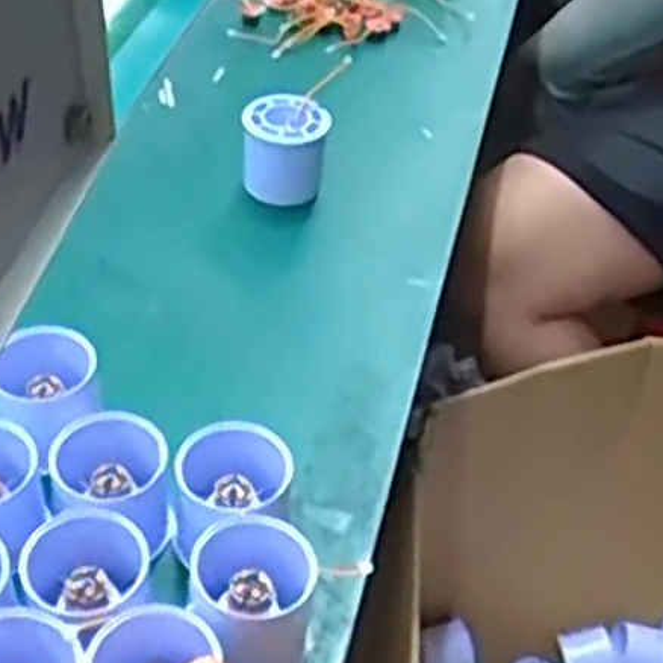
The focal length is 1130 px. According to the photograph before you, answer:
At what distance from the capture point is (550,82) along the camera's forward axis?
149.2cm

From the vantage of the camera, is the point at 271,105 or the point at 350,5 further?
the point at 350,5

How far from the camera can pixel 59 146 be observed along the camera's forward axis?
0.713 feet

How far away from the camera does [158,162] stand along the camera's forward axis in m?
0.735

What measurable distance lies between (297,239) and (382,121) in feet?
0.482

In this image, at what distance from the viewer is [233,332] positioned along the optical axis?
66.1cm

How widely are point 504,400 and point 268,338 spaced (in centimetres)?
51.2

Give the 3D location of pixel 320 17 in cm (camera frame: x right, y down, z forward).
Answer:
(-0.9, -25.0, 88.7)

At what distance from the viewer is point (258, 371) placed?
64.0 centimetres

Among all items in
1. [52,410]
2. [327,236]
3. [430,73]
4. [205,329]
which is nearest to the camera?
[52,410]

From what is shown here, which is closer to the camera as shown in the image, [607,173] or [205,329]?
[205,329]

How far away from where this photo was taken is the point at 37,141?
20.9cm

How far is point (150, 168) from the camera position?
0.729m

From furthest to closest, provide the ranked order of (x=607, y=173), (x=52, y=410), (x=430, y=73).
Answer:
(x=607, y=173)
(x=430, y=73)
(x=52, y=410)

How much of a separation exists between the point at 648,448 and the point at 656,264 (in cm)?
22.7

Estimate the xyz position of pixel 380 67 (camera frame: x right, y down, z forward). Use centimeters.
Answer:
(3.9, -20.8, 88.1)

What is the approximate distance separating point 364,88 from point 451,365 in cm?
70.8

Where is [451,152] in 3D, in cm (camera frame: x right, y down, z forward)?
(8.4, -12.5, 78.2)

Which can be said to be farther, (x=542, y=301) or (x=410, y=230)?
(x=542, y=301)

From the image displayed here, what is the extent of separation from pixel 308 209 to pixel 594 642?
70.7 centimetres

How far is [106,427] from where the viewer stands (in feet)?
1.707

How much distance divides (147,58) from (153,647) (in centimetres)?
53.4

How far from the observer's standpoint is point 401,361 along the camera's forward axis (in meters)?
0.628
